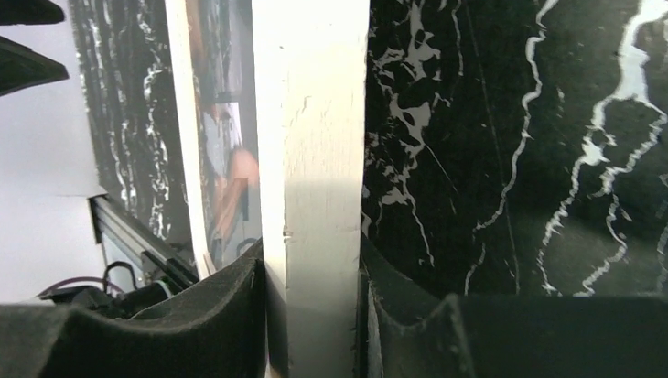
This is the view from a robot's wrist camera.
Q: distance camera point (62, 261)
A: 2763 mm
B: 728 mm
C: 1418 mm
D: 374 mm
A: B
Q: distance camera point (457, 98)
A: 1086 mm
B: 625 mm
C: 360 mm
D: 207 mm
A: D
Q: distance camera point (72, 39)
A: 605 mm
B: 427 mm
C: 858 mm
A: A
Q: distance camera point (13, 176)
A: 380 mm
B: 1047 mm
C: 631 mm
A: C
Q: distance camera point (41, 126)
A: 1041 mm
B: 634 mm
A: B
Q: distance camera point (651, 73)
A: 282 mm
B: 151 mm
A: B
